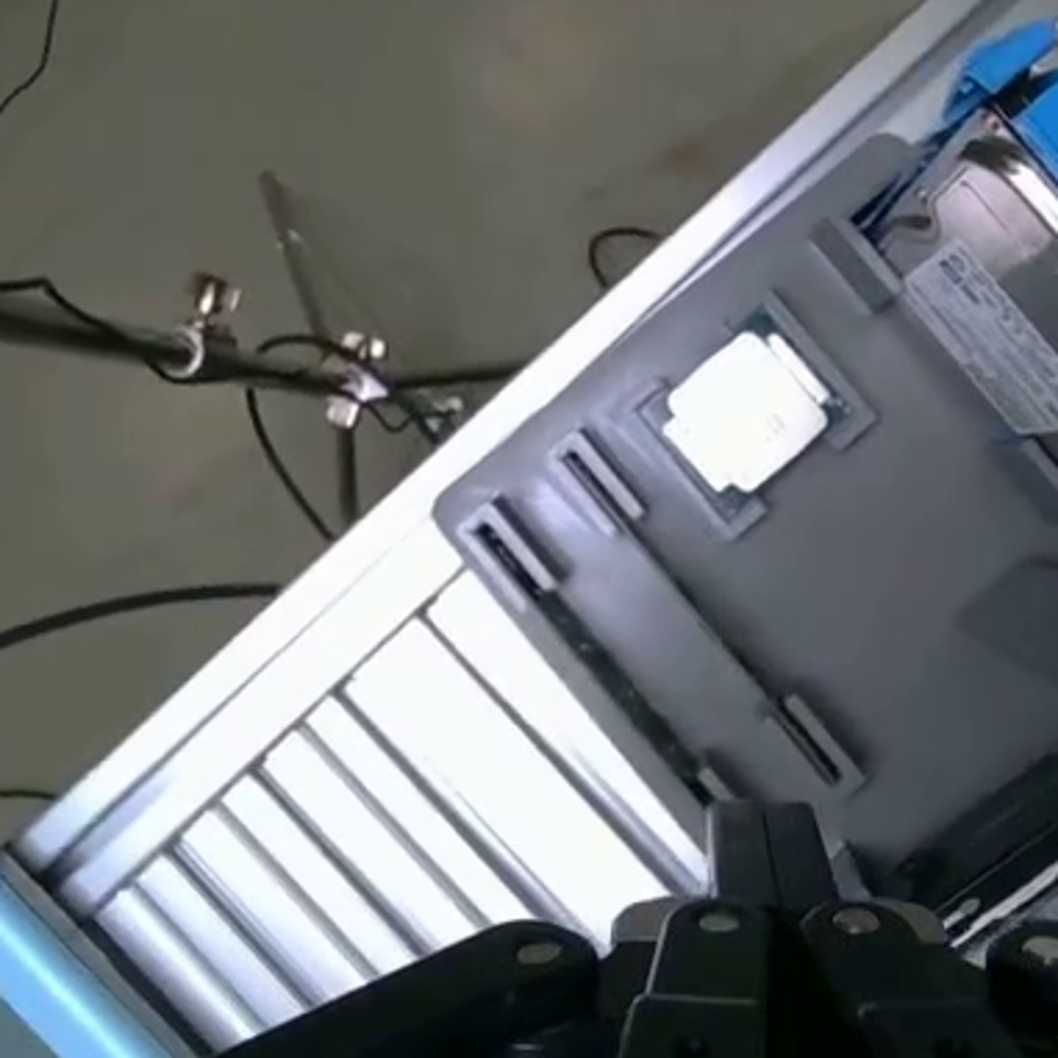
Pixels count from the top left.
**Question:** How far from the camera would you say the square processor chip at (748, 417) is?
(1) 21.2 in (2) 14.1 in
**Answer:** (2)

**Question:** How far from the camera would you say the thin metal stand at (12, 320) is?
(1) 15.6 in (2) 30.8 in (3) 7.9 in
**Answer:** (1)

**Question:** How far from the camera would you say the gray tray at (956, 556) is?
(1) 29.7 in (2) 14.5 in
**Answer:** (2)

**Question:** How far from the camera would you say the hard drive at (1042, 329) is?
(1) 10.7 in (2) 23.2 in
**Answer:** (1)

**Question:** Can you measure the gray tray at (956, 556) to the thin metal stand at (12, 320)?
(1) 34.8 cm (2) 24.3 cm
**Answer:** (1)

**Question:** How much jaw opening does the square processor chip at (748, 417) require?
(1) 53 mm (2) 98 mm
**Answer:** (1)

